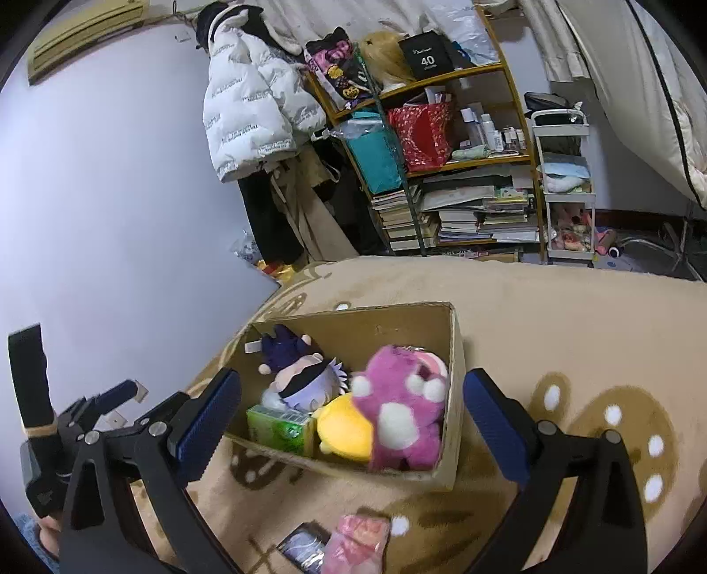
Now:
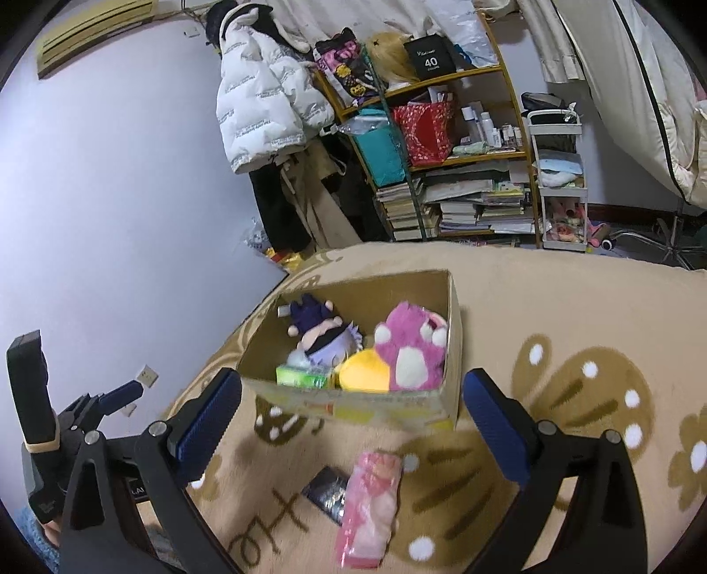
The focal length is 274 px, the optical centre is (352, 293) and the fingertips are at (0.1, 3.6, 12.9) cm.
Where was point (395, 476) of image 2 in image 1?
[380, 541]
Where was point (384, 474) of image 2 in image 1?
[367, 541]
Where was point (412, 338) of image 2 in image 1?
[397, 393]
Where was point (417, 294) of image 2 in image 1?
[411, 329]
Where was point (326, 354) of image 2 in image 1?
[303, 397]
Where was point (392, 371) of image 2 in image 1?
[375, 429]
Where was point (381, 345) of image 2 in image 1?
[360, 399]
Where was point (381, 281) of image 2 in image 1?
[366, 313]
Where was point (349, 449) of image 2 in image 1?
[330, 504]
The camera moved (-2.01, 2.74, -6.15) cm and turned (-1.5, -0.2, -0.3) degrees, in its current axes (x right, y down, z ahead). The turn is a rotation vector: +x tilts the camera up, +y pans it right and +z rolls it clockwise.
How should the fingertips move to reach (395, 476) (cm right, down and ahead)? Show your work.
Match in image 1: (380, 541)
Lens distortion: too large to triangulate
Depth ≈ 23.2 cm
Right of the camera ≈ 4.4 cm
Down from the camera ≈ 18.8 cm
From the fingertips = (right, down, depth) − fingertips = (4.4, 18.8, 23.2) − (0.1, 3.6, 12.9) = (4.3, 15.2, 10.3) cm
Between the fingers? no
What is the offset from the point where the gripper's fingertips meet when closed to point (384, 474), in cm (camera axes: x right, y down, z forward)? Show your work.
Match in image 1: (367, 541)
Lens distortion: too large to triangulate
Depth ≈ 23.0 cm
Right of the camera ≈ 3.3 cm
Down from the camera ≈ 18.3 cm
From the fingertips = (right, down, depth) − fingertips = (3.3, 18.3, 23.0) − (0.1, 3.6, 12.9) = (3.2, 14.7, 10.1) cm
Between the fingers? no
